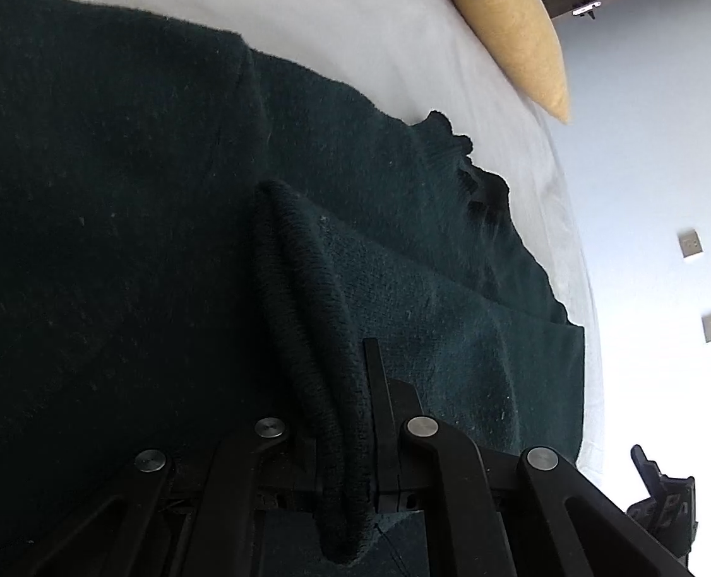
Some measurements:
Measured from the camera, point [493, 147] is 33.8 cm away.
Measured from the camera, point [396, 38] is 22.6 cm away.
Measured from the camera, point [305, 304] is 9.4 cm away.
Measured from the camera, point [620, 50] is 149.9 cm away.
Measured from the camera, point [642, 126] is 141.2 cm away.
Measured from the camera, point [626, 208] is 144.2 cm away.
